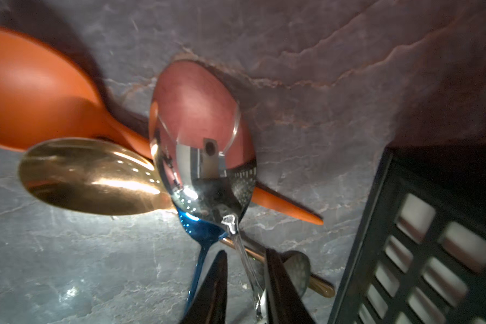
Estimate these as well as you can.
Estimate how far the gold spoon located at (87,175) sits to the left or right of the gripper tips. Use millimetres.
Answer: left by 71 millimetres
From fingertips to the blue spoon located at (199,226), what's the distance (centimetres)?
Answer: approx. 3.0 centimetres
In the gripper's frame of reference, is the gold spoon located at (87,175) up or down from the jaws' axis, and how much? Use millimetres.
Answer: up by 45 millimetres
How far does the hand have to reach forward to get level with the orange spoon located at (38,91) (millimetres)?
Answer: approx. 13 millimetres
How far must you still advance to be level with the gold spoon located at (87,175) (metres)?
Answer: approx. 0.006 metres
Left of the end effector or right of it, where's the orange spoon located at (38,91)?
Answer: left
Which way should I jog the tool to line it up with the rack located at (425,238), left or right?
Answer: right
